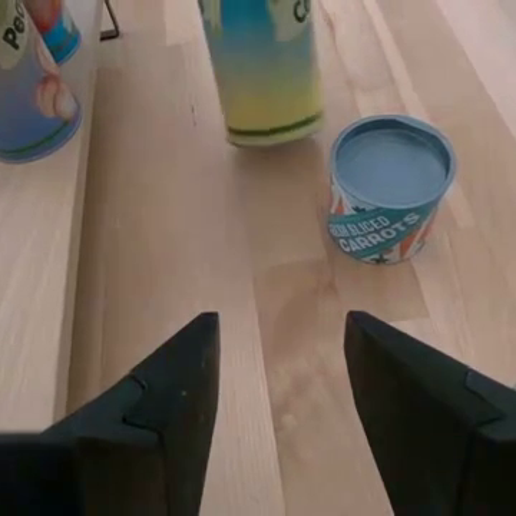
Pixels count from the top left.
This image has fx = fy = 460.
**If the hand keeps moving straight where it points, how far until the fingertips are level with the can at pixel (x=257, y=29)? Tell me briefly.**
18.6 cm from the fingertips.

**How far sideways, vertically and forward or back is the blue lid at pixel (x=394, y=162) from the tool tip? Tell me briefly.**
Move 7.0 cm right, 1.5 cm up and 16.0 cm forward.

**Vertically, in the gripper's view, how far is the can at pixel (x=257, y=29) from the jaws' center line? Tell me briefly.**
A correction of 8.4 cm up.

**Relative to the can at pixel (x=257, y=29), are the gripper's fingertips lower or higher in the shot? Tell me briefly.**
The gripper's fingertips are lower in the shot.

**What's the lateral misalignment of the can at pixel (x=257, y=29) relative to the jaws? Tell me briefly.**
From here, 0.6 cm left.

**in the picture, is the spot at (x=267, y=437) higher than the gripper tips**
No.

